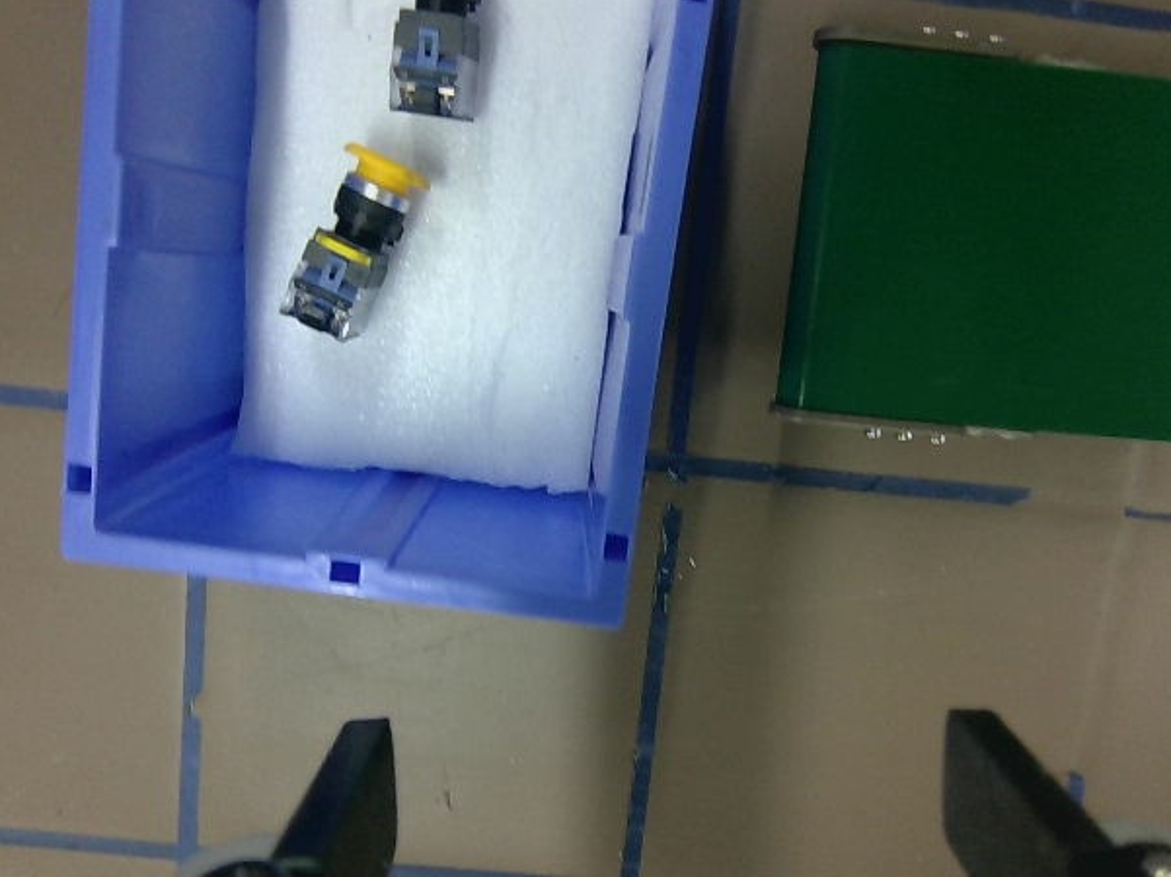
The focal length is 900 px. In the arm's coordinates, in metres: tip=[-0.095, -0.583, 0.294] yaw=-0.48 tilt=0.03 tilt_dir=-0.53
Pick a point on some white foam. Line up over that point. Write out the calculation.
White foam: at (466, 381)
Going straight down, the gripper lands at: (614, 521)
Error right in the image ≈ -0.062 m
Error up in the image ≈ 0.044 m
Image right, in the arm's axes = (cos(yaw), sin(yaw)) = (cos(-0.48), sin(-0.48)) = (0.887, -0.462)
Image up, in the arm's axes = (-sin(yaw), cos(yaw)) = (0.462, 0.887)
Move = error right * image right + error up * image up = -0.062 * (0.887, -0.462) + 0.044 * (0.462, 0.887) = (-0.035, 0.068) m
Target = tip + move = (-0.095, -0.583) + (-0.035, 0.068) = (-0.130, -0.515) m
Distance to move = sqrt((-0.035)^2 + 0.068^2) = 0.076 m
Lined up to begin with (within 0.02 m)? 0.076 >= 0.02, so no
